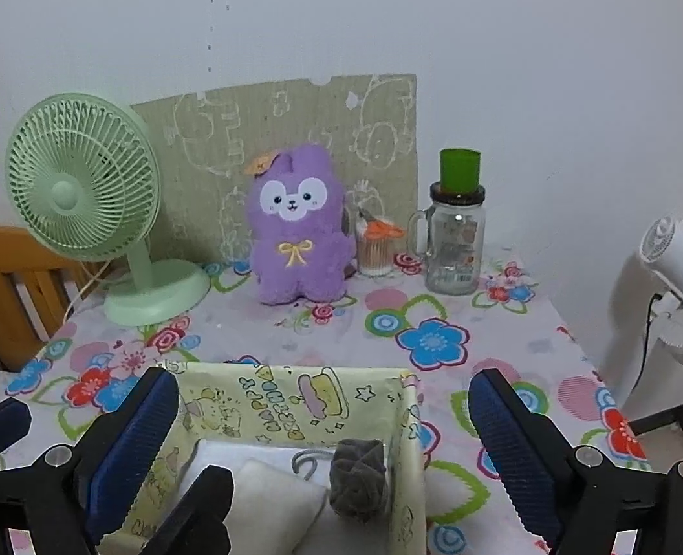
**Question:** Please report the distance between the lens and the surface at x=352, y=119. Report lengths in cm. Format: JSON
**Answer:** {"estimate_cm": 55}

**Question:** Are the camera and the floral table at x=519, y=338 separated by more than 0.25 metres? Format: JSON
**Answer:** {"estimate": true}

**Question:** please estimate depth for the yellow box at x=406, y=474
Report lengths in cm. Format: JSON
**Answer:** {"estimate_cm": 20}

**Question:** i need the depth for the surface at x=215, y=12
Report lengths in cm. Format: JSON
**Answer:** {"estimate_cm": 46}

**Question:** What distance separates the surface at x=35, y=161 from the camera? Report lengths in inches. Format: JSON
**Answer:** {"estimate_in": 13}

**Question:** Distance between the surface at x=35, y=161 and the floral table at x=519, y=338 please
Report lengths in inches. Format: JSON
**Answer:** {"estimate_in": 23}

